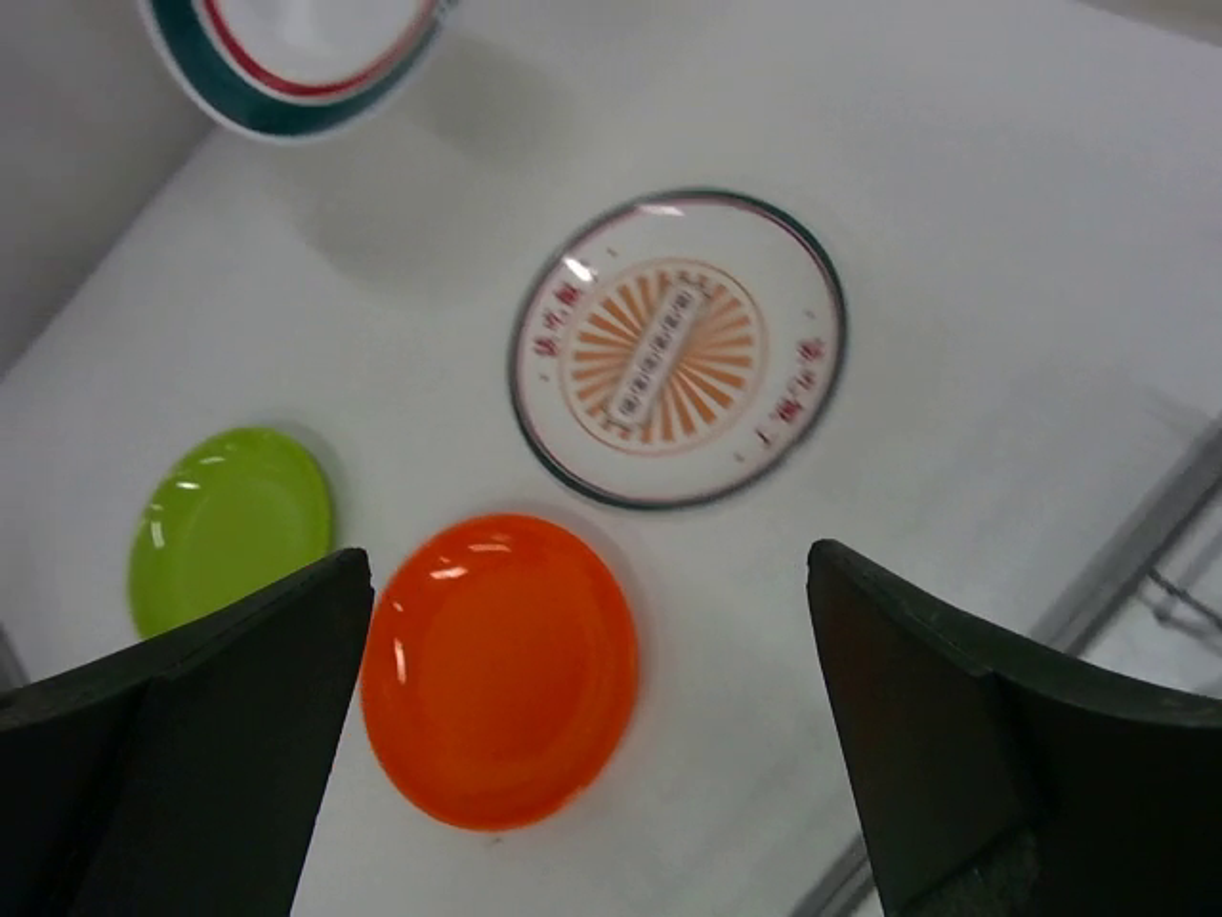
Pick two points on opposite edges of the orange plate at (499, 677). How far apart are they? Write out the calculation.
True size: about 14.9 cm
Edge pixels: (499, 516), (499, 828)
Size in the image = 828 - 516 = 312 px
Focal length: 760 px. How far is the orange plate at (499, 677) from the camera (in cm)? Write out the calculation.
Depth = focal length * true size / size in the image = 760 * 14.9 / 312 = 36.3 cm
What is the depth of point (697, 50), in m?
0.455
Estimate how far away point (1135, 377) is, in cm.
32.5
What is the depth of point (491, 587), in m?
0.391
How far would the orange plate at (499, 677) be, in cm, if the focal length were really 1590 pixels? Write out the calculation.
Depth = focal length * true size / size in the image = 1590 * 14.9 / 312 = 75.9 cm
